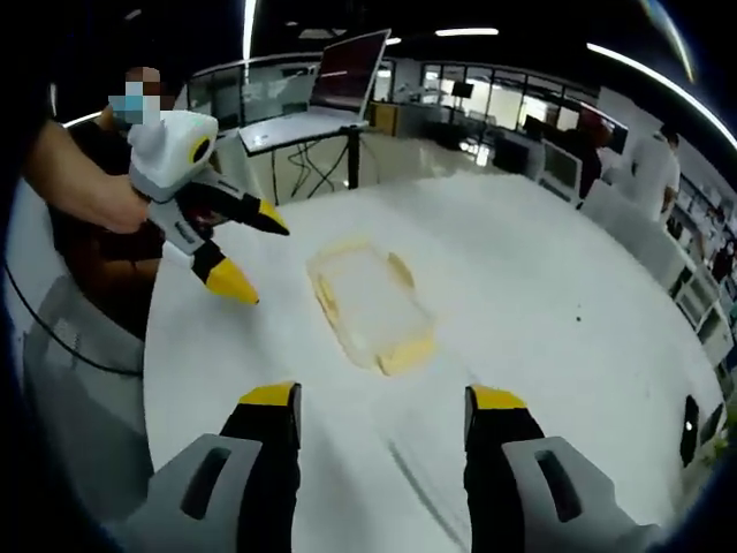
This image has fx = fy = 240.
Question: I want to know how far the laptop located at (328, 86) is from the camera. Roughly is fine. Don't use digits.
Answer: fifty-one centimetres

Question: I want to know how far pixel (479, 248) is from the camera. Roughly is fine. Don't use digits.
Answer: thirty-nine centimetres

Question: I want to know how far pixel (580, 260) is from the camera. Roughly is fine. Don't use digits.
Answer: forty-one centimetres

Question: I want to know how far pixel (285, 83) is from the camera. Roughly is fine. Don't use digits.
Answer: three hundred forty-four centimetres

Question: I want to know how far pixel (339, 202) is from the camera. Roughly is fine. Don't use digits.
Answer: forty-eight centimetres

